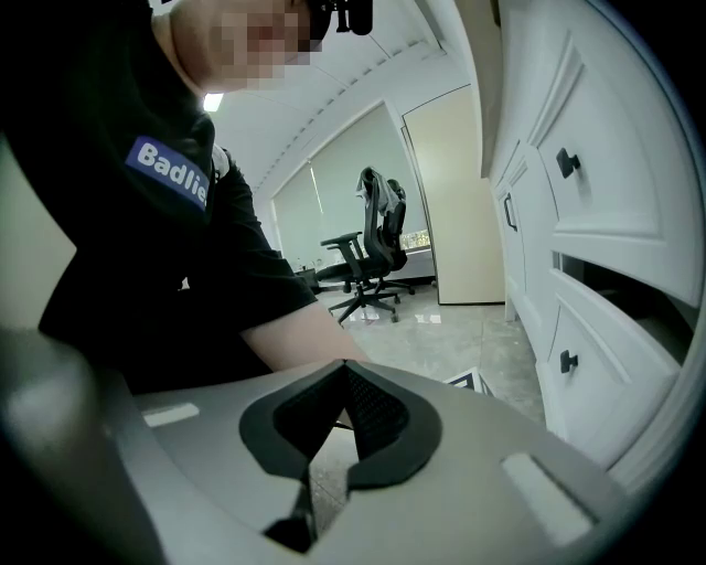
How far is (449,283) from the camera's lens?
1.11 meters

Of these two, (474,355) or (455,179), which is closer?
(474,355)

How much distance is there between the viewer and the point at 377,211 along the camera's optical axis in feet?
3.75

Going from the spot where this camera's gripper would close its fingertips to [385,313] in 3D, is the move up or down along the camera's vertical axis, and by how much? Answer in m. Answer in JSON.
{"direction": "down", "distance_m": 0.235}

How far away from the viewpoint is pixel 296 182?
129.57 inches

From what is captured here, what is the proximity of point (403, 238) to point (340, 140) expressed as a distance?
1994 mm

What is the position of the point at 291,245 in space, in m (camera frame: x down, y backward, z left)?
(-0.779, -3.864, 1.391)

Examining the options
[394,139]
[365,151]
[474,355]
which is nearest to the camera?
[474,355]

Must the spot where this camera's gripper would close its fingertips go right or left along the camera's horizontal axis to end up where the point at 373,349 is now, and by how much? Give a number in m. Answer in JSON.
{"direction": "right", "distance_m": 0.135}

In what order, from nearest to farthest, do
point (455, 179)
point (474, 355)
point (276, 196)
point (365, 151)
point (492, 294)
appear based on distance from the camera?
point (474, 355) → point (492, 294) → point (455, 179) → point (365, 151) → point (276, 196)

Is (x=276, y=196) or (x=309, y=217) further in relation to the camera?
(x=276, y=196)

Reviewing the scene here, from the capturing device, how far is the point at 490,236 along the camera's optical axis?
901mm

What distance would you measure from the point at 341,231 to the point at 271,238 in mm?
2467

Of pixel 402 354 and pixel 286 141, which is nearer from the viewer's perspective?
pixel 402 354

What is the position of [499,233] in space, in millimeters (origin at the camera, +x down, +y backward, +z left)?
(-290, -857, -975)

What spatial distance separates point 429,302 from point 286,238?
3.70 m

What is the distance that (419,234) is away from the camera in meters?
2.00

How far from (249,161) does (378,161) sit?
2.66m

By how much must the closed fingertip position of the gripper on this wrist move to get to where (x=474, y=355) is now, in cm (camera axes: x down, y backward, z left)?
(26.8, -45.0, -52.2)

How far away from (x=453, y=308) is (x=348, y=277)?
2.579ft

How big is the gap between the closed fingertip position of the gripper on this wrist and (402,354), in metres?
0.75

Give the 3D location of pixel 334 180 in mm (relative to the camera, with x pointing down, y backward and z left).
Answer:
(-1669, -2621, 253)

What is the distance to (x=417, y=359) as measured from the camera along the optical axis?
2.204 feet

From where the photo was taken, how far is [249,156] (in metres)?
2.57

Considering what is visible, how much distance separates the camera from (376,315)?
1331 millimetres

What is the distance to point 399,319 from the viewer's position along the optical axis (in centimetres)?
113.8

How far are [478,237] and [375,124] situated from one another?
87.91 inches
